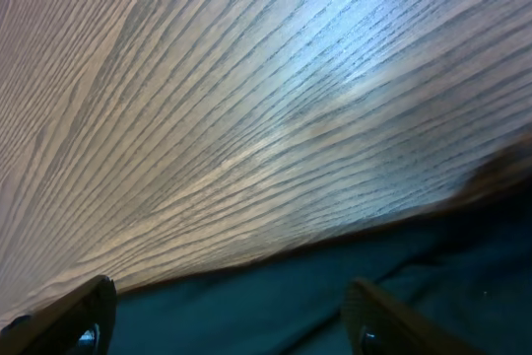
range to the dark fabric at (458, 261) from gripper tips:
6.0in
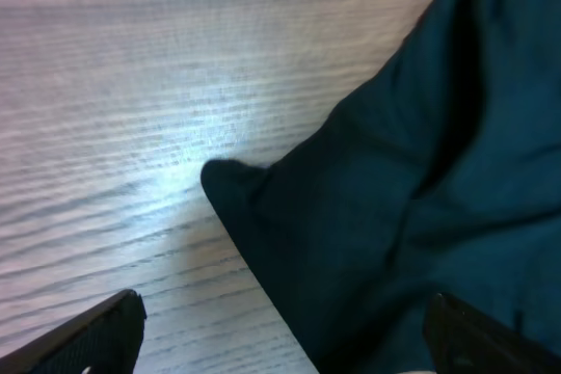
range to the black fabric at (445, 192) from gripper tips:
4.9in
